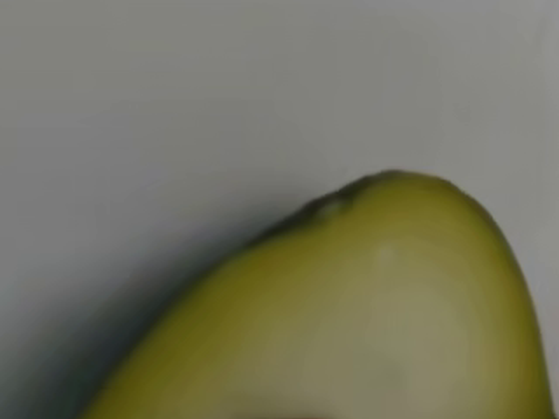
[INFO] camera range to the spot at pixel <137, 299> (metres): 0.15
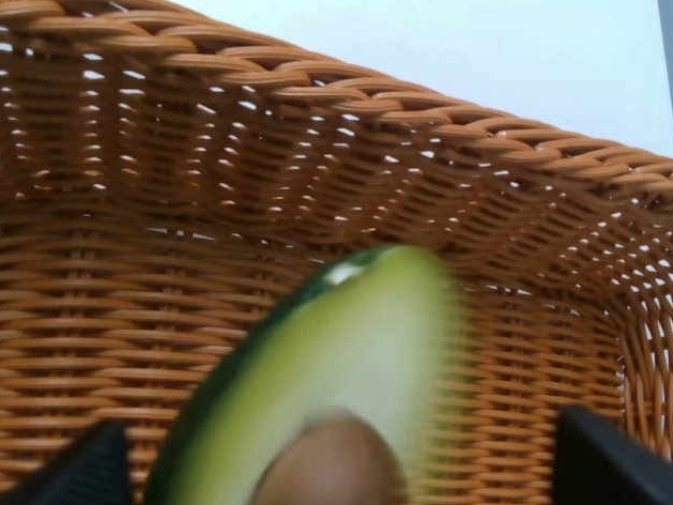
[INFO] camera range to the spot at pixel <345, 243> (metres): 0.22
